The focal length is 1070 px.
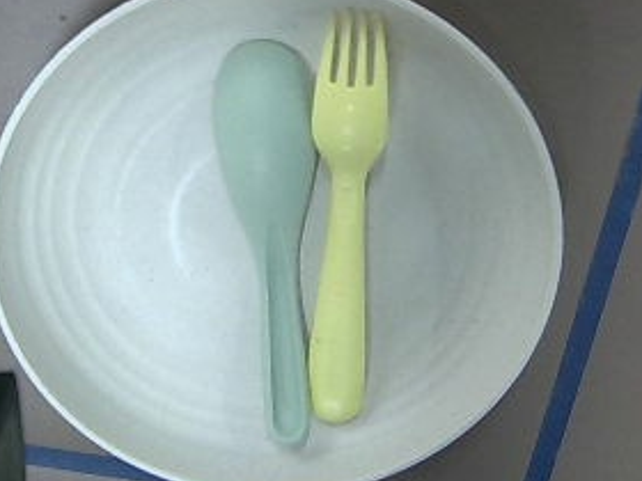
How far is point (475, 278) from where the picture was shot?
406mm

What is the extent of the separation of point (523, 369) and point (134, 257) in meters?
0.156

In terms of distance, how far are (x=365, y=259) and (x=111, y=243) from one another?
3.68 inches

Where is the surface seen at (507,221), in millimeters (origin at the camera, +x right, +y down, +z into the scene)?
(67, -7, 390)

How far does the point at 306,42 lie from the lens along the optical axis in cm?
35.8

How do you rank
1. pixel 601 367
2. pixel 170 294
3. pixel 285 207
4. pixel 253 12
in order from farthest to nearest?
pixel 601 367 > pixel 170 294 > pixel 285 207 > pixel 253 12

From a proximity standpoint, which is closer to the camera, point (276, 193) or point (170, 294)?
point (276, 193)

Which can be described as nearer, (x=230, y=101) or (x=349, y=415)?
(x=230, y=101)

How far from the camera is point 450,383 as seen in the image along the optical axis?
1.328ft

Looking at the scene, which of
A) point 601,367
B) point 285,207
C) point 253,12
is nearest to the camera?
point 253,12

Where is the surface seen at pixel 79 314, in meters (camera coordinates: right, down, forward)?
(-0.088, 0.027, 0.392)

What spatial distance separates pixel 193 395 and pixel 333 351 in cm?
5.8

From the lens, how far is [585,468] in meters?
0.445

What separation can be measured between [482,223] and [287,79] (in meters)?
0.094

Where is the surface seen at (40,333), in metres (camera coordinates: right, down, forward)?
(-0.100, 0.033, 0.383)

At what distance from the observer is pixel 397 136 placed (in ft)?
1.254

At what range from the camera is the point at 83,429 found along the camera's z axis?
1.280 ft

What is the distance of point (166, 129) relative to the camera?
372mm

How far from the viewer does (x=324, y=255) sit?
38.9 centimetres

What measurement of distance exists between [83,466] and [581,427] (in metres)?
0.198

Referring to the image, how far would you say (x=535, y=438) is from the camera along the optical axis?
438mm

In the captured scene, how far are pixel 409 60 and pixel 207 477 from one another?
0.170 metres
